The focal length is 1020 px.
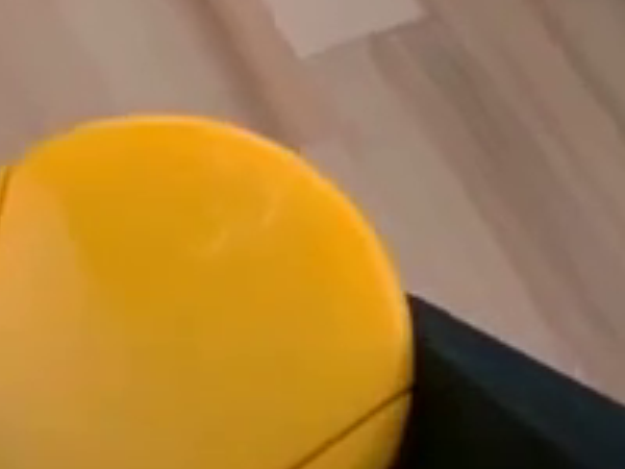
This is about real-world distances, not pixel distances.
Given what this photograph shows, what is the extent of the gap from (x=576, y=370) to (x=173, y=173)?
175mm

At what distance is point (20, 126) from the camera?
256 millimetres

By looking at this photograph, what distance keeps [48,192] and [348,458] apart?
0.037m

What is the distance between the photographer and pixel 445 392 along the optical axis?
0.093m

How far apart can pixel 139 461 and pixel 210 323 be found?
0.014m

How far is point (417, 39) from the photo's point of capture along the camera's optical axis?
29.3cm

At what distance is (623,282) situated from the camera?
270mm

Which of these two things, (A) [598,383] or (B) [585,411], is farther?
(A) [598,383]

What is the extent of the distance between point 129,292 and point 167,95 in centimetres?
18.0

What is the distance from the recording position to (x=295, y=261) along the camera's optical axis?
0.100 metres

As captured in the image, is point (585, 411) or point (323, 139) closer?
point (585, 411)

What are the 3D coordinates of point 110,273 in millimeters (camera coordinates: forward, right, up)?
(96, -19, -4)

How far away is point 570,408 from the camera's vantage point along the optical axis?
0.085m

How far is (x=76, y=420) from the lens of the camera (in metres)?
0.089

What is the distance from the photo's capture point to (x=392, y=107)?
0.922 ft

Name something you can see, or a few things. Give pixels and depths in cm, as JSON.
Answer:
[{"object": "amber bottle", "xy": [164, 358], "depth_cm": 9.3}]

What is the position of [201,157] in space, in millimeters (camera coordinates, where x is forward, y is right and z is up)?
(104, -11, 8)
